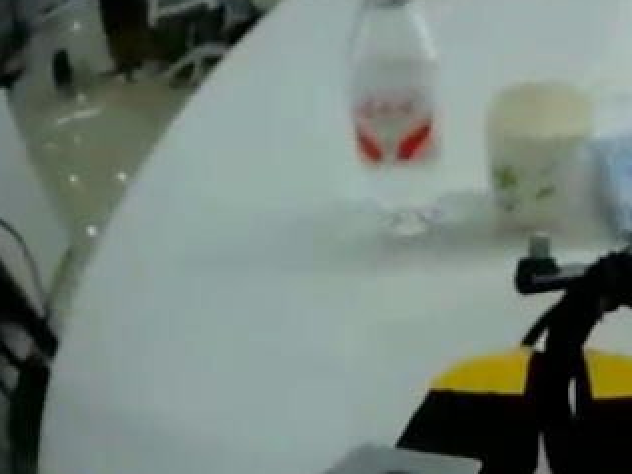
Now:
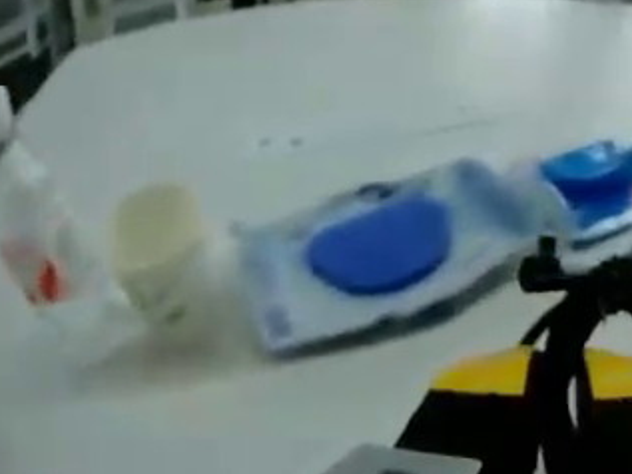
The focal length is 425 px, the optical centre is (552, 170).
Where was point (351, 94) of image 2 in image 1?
[626, 59]
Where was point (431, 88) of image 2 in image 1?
out of view
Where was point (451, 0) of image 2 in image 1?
out of view
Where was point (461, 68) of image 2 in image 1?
out of view
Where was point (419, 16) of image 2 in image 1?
out of view
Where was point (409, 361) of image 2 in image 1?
out of view
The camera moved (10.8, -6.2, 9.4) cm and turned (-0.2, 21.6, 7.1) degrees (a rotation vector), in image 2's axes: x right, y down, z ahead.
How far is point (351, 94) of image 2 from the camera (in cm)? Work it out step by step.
Match in image 1: (626, 59)
Lens distortion: too large to triangulate
Depth ≈ 46.0 cm
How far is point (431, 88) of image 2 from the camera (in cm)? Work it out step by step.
Match in image 1: out of view, so can't triangulate
Depth ≈ 51.3 cm
